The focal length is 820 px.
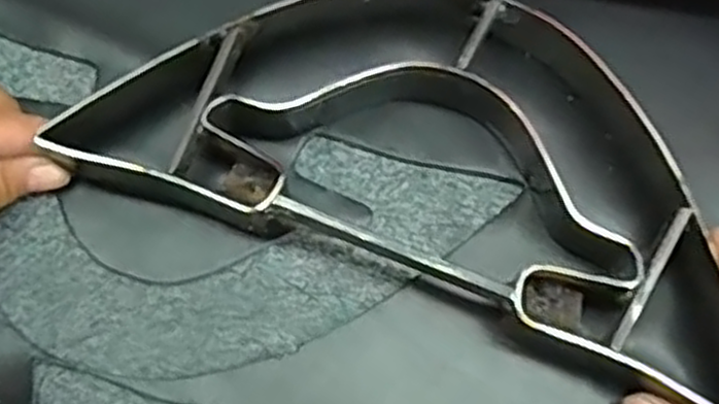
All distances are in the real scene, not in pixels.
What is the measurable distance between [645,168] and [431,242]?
8.8 centimetres

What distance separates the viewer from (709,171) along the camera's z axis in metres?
0.323

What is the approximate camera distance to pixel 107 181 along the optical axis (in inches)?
12.63

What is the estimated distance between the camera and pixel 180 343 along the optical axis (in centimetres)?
30.7

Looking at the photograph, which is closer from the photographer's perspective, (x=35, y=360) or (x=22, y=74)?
(x=35, y=360)

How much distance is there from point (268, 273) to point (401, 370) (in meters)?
0.061

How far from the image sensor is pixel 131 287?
313mm

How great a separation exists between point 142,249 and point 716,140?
0.228m

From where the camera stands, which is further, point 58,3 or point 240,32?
point 58,3

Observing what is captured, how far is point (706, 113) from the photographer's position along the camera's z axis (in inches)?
13.03

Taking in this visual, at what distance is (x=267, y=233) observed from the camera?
319 mm

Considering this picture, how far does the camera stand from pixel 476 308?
0.314 metres

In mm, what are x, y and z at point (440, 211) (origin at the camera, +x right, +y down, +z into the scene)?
(31, 3, 324)

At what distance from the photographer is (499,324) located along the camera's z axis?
312mm

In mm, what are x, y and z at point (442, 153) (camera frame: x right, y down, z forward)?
(33, -20, 329)

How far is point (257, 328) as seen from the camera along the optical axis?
0.308m

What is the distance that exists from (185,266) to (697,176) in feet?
0.654

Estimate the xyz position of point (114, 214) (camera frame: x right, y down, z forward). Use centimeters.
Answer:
(-9.7, 0.5, 32.3)

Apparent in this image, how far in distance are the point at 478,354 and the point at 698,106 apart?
0.133 meters

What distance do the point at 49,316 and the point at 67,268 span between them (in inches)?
0.75

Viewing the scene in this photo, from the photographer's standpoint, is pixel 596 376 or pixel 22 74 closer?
pixel 596 376
